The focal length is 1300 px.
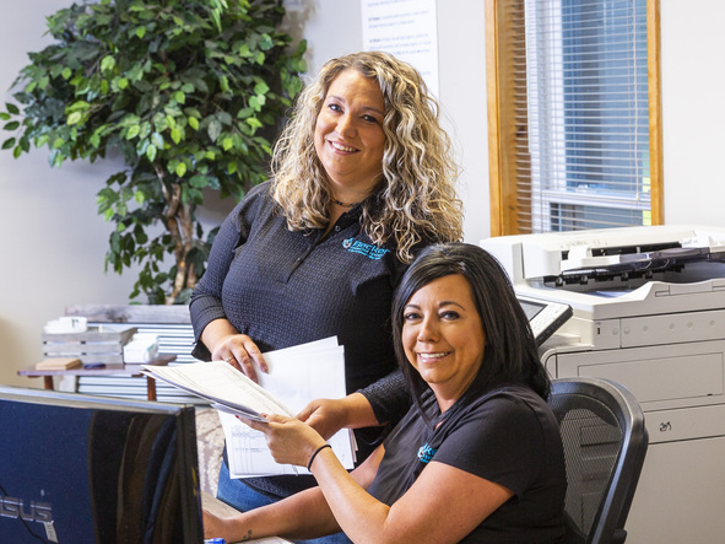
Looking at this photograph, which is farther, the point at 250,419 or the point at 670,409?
the point at 670,409

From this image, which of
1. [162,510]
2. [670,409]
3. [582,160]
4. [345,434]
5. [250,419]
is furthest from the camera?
[582,160]

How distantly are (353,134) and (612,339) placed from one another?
3.06 ft

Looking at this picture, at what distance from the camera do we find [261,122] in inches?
199

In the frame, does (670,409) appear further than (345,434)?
Yes

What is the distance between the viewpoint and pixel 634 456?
80.5 inches

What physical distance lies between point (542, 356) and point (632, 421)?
91 centimetres

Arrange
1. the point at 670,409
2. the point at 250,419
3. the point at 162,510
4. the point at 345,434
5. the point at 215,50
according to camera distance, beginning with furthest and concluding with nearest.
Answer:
1. the point at 215,50
2. the point at 670,409
3. the point at 345,434
4. the point at 250,419
5. the point at 162,510

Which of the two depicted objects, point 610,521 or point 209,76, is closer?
point 610,521

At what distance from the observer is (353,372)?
2422 mm

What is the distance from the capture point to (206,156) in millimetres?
4869

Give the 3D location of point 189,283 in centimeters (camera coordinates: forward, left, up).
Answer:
(523, 70, -4)

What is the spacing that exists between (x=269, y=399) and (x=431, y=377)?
0.87 ft

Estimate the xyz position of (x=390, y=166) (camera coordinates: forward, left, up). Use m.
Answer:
(2.42, -0.05, 0.20)

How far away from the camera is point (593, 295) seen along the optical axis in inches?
122

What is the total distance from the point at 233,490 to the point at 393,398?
1.28ft

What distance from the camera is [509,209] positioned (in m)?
4.31

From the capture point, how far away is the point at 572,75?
4091 mm

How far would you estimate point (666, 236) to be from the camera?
129 inches

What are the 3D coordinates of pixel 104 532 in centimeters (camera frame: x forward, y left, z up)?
(147, 29, -29)

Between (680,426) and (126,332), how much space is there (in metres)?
2.38

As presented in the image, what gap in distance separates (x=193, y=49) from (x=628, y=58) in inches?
72.3

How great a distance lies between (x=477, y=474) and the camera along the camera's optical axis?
1.86 m
